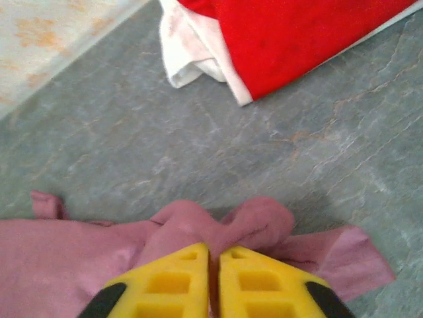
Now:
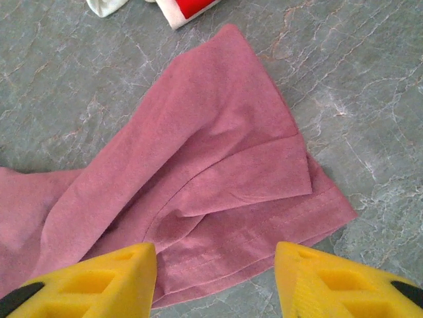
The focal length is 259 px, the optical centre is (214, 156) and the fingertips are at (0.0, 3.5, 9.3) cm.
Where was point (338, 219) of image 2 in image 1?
[380, 280]
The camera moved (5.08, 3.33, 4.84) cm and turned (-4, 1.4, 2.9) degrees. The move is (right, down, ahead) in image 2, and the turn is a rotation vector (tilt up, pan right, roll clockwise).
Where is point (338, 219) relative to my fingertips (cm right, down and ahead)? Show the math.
Match in image 1: (380, 280)
Lens distortion: small
Corrected for the turn = (380, 280) rotated by (4, -1.4, -2.9) degrees = (372, 249)
Shift in x = 372 − 338 = 34 px
Pixels from centre = 372 − 214 = 158 px
Depth = (focal length × move right − pixels from centre × move ahead) ÷ shift = (259 × 5.08 − 158 × 4.84) ÷ 34 = (1315.72 − 764.72) ÷ 34 = 551 ÷ 34 = 16.2 cm
Right of the camera = (x − centre x) × depth ÷ focal length = (338 − 214) × 16.2 ÷ 259 = 7.8 cm
Down from the camera = (y − centre y) × depth ÷ focal length = (219 − 156) × 16.2 ÷ 259 = 3.9 cm
From the fingertips = (right, down, depth) − fingertips = (7.8, 3.9, 16.2) − (0.0, 3.5, 9.3) = (7.8, 0.4, 6.9) cm
Between the fingers? no
